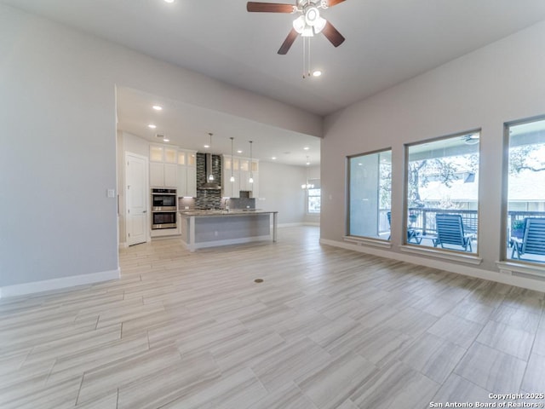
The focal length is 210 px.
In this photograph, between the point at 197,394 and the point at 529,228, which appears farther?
the point at 529,228

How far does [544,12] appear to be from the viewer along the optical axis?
8.87ft

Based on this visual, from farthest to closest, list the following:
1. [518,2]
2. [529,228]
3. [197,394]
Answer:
1. [529,228]
2. [518,2]
3. [197,394]

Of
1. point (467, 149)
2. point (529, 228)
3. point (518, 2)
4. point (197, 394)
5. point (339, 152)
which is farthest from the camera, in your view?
point (339, 152)

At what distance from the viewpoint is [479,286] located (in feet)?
10.0

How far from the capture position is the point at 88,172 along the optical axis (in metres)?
3.14

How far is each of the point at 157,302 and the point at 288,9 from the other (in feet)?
11.7

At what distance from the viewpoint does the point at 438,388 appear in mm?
1392

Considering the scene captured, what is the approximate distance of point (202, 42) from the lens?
3162 mm

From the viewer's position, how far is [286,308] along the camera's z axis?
242 cm

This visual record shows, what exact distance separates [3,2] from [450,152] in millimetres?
6944

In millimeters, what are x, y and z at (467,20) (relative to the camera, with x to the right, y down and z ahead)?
(2604, -2457, 2805)

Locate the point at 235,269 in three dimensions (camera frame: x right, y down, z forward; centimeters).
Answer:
(-67, 117, 379)

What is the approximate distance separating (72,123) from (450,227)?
255 inches

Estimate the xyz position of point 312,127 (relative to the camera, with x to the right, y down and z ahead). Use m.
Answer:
(1.10, -2.14, 5.84)

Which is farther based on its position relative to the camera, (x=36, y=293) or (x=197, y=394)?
(x=36, y=293)

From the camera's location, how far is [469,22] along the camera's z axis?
2.85 meters

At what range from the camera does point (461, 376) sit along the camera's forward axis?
58.6 inches

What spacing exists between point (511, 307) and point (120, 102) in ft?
21.7

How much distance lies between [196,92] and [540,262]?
6.08 metres

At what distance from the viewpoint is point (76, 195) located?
3.07 m

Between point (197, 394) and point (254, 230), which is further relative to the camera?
point (254, 230)

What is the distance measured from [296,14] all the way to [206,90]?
2099mm
